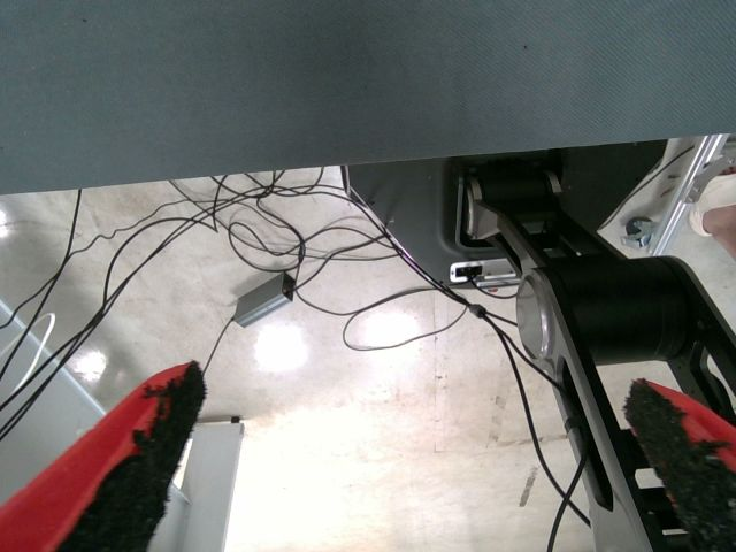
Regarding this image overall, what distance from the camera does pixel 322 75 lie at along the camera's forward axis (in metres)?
0.169

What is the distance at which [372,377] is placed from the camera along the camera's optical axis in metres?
1.820

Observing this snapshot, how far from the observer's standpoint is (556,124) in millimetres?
188

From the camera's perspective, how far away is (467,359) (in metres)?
1.770

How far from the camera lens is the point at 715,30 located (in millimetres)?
167

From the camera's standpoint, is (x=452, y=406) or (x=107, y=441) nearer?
(x=107, y=441)

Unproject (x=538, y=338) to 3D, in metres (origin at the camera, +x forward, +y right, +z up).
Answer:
(0.510, 0.186, -0.066)

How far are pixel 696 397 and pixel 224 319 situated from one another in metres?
1.384

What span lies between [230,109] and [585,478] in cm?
44.6

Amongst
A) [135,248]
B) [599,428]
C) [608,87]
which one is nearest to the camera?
[608,87]

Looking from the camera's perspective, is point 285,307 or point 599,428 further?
point 285,307

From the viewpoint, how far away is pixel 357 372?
1790 mm

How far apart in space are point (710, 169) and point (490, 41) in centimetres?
120.5

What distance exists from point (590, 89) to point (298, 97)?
117 millimetres

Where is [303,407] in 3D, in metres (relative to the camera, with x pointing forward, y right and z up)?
(1.940, -0.317, -0.551)

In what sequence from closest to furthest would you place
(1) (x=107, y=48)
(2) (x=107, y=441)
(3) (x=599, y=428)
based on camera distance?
(2) (x=107, y=441), (1) (x=107, y=48), (3) (x=599, y=428)

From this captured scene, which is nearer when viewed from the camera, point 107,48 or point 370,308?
point 107,48

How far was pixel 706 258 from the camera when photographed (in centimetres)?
144.3

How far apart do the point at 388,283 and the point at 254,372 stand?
0.687m

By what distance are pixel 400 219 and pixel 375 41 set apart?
75.1 cm

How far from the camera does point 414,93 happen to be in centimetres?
17.6

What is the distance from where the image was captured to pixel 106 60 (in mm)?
161

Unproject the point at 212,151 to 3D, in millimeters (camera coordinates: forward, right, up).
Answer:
(186, -68, 54)
